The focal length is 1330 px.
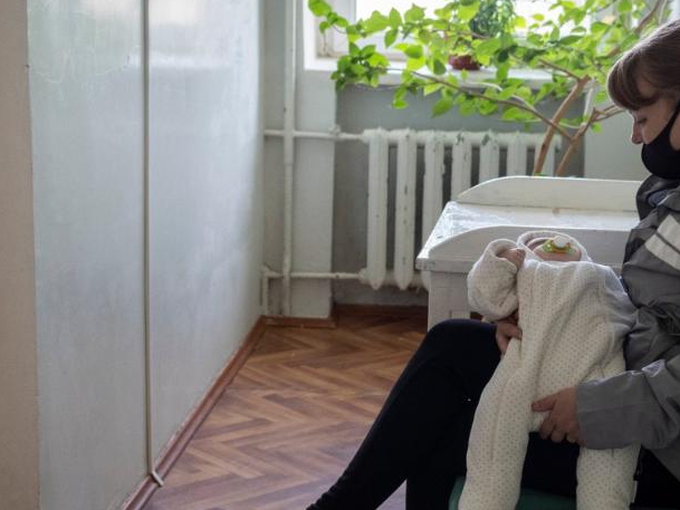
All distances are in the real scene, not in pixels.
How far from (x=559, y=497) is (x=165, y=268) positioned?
5.51ft

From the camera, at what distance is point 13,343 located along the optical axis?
2487mm

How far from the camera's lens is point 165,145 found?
3480mm

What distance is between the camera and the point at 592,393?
1949 millimetres

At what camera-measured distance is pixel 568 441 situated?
6.74 ft

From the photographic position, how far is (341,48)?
534cm

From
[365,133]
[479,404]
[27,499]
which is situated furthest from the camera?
[365,133]

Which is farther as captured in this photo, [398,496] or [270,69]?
[270,69]

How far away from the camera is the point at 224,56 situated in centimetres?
430

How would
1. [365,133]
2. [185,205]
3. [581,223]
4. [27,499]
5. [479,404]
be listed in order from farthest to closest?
1. [365,133]
2. [185,205]
3. [581,223]
4. [27,499]
5. [479,404]

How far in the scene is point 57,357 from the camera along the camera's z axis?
8.60 ft

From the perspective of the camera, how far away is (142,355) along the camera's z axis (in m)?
3.28

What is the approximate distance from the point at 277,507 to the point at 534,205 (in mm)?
993

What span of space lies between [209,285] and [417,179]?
4.31 ft

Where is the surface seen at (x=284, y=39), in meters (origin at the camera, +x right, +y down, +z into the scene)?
(-0.21, -0.81, 5.05)

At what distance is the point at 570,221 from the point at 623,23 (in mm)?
1447

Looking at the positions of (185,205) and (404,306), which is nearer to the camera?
(185,205)

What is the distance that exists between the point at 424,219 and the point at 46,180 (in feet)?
8.92

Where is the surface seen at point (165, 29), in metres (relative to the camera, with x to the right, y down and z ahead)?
(-0.44, -0.58, 3.46)

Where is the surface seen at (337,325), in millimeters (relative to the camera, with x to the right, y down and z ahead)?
(-8, 277, 5230)

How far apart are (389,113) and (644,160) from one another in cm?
300

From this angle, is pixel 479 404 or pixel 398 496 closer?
pixel 479 404

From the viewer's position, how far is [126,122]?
3085mm
